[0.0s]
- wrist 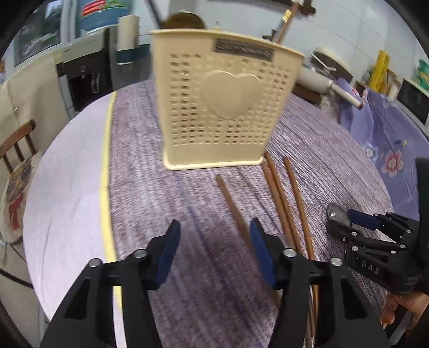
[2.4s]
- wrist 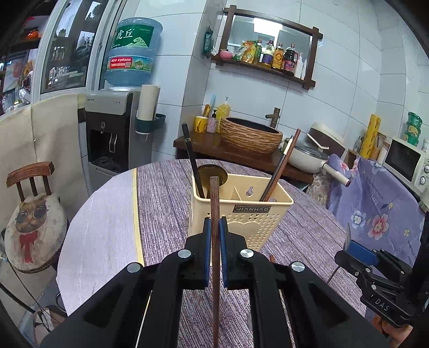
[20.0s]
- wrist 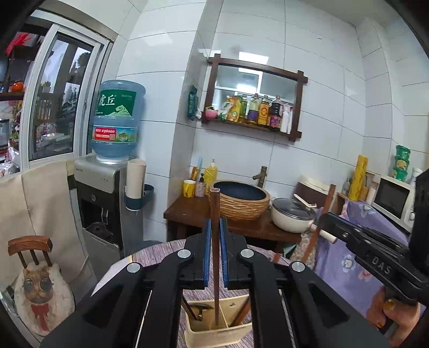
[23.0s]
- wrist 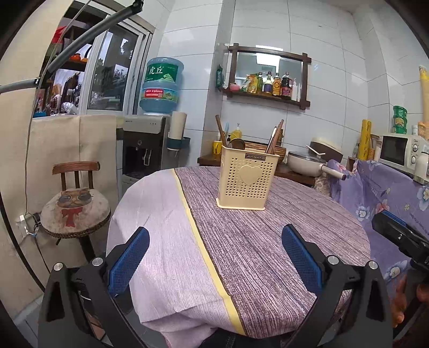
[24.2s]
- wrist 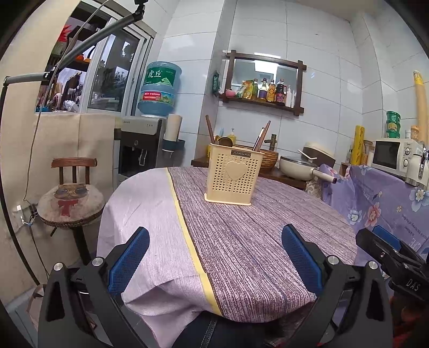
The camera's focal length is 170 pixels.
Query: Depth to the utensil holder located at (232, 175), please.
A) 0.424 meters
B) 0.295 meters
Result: A
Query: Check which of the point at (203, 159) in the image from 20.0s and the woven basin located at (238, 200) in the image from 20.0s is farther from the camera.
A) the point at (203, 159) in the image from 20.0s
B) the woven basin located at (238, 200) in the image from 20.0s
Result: A
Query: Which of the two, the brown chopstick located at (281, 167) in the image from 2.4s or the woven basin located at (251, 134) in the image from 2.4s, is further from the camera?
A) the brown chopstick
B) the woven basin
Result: B
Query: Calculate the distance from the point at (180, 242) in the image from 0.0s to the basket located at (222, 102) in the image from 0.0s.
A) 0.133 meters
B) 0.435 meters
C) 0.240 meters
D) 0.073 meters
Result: A
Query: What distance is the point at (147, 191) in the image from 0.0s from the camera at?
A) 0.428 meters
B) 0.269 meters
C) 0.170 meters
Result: C
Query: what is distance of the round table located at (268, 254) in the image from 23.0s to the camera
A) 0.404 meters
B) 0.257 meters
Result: B
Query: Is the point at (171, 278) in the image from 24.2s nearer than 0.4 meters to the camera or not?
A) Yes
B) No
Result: A
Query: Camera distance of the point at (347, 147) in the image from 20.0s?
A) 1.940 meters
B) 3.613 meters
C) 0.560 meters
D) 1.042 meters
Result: D
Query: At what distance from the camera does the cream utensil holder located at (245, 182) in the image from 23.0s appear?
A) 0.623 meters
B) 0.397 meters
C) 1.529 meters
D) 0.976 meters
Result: B
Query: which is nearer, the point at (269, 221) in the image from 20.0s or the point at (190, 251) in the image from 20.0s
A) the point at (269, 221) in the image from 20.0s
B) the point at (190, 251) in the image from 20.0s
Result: B
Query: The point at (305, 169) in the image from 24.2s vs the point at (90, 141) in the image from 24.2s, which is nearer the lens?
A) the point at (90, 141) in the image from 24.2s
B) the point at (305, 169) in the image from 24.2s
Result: A
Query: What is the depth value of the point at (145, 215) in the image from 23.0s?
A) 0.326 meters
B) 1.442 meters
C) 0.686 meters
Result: A
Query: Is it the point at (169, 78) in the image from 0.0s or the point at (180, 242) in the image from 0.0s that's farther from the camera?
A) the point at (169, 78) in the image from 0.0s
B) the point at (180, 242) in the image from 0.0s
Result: B
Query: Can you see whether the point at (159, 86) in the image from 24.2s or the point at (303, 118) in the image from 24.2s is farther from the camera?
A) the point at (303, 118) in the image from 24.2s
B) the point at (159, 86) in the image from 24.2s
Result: A
